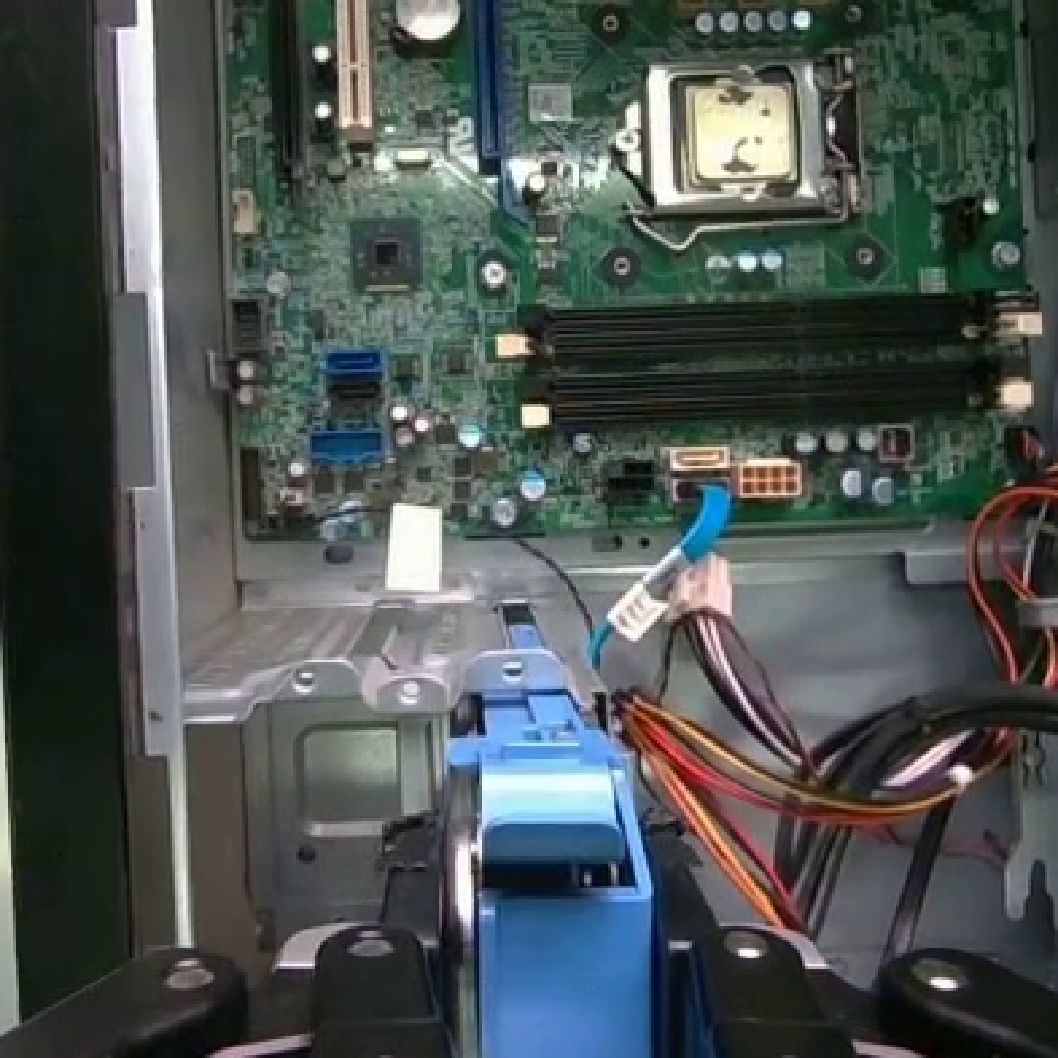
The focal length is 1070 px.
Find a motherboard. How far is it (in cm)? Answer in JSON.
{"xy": [623, 146], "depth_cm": 32.1}
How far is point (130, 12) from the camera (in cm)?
17.5
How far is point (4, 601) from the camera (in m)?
0.169
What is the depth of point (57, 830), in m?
0.169
